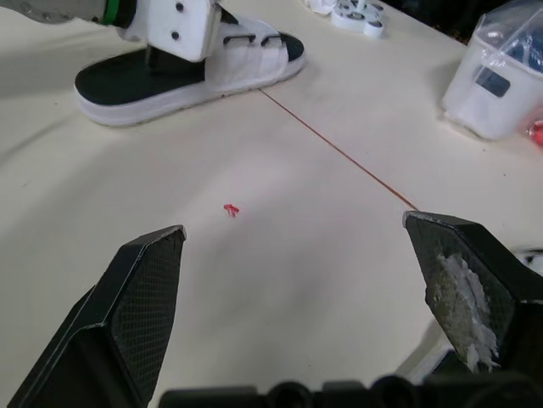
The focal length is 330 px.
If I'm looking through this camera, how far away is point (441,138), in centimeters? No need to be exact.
Around 37 cm

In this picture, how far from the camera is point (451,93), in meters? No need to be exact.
Around 0.36 m

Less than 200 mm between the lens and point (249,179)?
No

